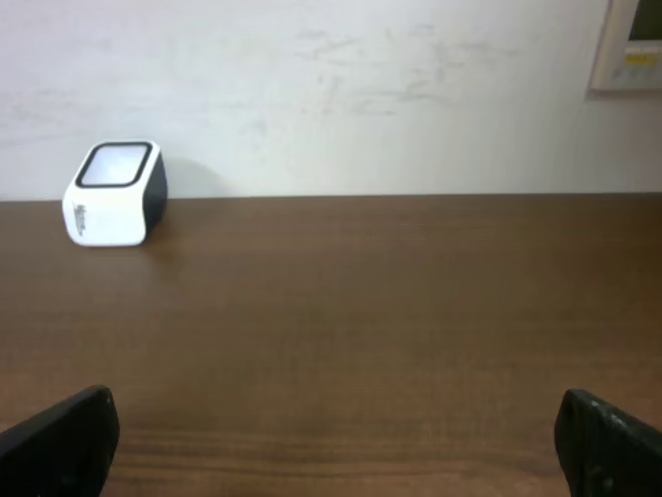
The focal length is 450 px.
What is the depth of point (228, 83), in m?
0.561
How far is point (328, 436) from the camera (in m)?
0.287
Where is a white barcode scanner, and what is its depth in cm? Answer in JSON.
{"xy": [115, 193], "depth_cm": 49.2}
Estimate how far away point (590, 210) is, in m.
0.582
